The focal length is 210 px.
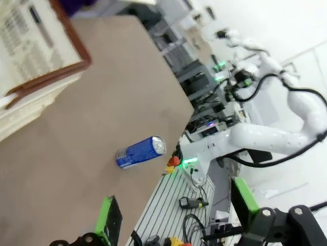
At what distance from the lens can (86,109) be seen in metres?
0.510

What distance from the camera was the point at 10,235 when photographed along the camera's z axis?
0.249 m

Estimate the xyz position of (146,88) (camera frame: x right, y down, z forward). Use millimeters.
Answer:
(-66, -130, 792)

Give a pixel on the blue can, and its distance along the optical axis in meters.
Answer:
(140, 151), 0.483 meters

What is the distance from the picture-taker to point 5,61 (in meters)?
0.356

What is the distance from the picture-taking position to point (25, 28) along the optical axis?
31.2 cm

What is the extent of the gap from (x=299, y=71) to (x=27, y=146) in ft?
15.918

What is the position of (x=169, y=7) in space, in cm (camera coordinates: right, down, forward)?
(9.7, -227.8, 374.6)

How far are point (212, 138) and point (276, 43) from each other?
385.1cm

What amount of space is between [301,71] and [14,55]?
4.863 metres

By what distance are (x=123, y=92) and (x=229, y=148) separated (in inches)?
21.78

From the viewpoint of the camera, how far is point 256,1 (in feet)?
11.315

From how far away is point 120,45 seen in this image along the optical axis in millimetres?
754

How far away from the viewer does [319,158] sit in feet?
9.339

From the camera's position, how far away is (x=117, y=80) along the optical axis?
0.660 m

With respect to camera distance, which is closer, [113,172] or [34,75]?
[34,75]

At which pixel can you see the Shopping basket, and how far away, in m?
(31,46), 0.322 m

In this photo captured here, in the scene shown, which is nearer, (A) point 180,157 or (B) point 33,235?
(B) point 33,235
